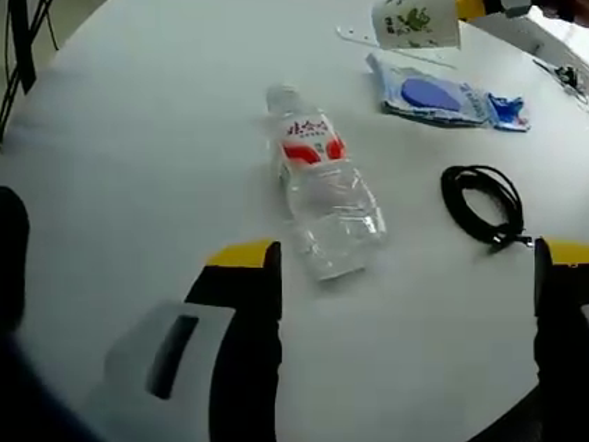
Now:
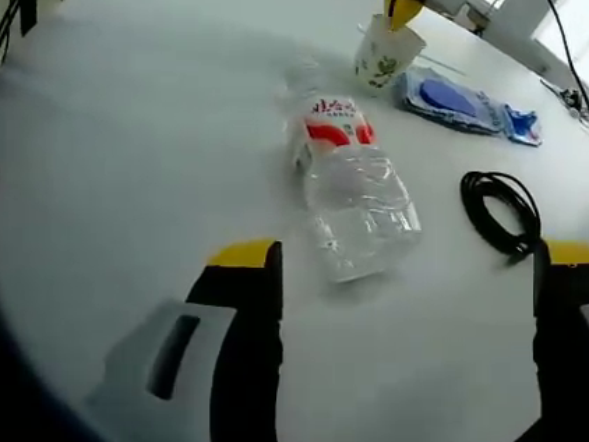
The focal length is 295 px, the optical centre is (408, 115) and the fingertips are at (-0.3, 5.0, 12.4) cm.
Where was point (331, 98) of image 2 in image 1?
[304, 119]
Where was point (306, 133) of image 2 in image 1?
[283, 153]
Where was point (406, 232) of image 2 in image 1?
[374, 234]
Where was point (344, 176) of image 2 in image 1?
[318, 189]
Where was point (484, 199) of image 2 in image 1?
[463, 192]
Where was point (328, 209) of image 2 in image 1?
[308, 218]
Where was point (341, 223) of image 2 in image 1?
[319, 229]
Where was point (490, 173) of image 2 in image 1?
[472, 166]
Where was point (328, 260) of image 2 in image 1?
[311, 261]
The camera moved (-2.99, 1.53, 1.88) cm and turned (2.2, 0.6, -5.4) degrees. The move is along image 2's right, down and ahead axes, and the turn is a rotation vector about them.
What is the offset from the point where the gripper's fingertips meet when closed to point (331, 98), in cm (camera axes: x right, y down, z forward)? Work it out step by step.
Same point in image 1: (304, 119)
Lens distortion: too large to triangulate
Depth by eye ≈ 19.5 cm
Right of the camera = (x - centre x) × depth / focal length = (331 - 408) × 19.5 / 295 = -5.1 cm
Down from the camera = (y - centre y) × depth / focal length = (98 - 115) × 19.5 / 295 = -1.1 cm
Offset = (right, down, depth) - fingertips = (-5.1, -1.1, 19.5) - (-0.3, 5.0, 12.4) = (-4.8, -6.1, 7.1) cm
Is that point where the fingertips would close? no
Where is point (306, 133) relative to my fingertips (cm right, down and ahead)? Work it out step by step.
Same point in image 1: (283, 153)
Lens distortion: too large to triangulate
Depth by eye ≈ 17.5 cm
Right of the camera ≈ -6.3 cm
Down from the camera ≈ 1.1 cm
Offset = (right, down, depth) - fingertips = (-6.3, 1.1, 17.5) - (-0.3, 5.0, 12.4) = (-6.0, -3.9, 5.1) cm
Is that point where the fingertips would close? no
